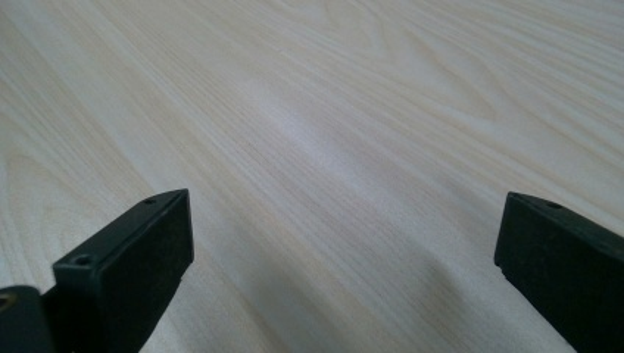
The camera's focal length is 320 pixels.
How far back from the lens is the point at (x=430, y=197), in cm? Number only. 13.1
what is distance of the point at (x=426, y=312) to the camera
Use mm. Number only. 111
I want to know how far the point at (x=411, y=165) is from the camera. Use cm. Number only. 13.8
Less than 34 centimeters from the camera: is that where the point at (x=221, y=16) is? yes
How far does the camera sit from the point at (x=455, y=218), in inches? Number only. 5.0
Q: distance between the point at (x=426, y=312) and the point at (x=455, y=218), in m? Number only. 0.039
